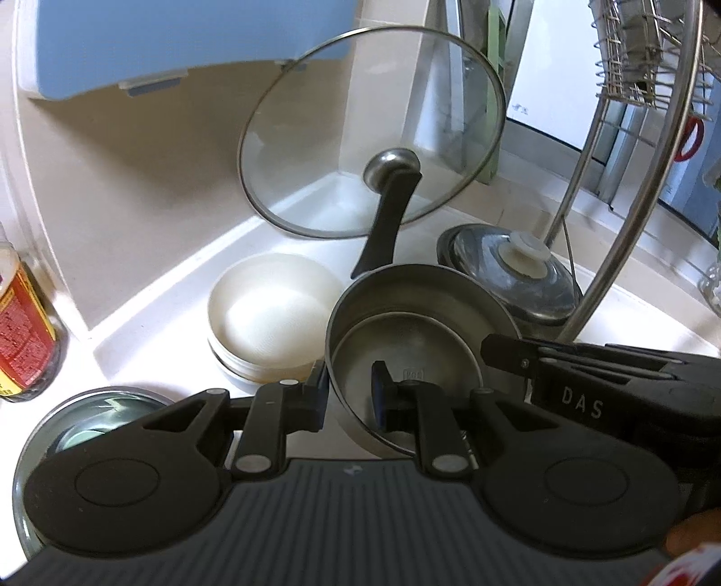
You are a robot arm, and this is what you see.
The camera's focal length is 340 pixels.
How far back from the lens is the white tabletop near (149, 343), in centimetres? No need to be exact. 31 cm
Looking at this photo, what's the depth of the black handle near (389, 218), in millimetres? 400 mm
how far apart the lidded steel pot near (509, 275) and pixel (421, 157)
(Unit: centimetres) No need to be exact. 29 cm
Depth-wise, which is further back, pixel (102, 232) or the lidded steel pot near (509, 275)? the lidded steel pot near (509, 275)
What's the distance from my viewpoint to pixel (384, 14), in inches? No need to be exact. 16 in
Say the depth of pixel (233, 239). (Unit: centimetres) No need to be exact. 39 cm
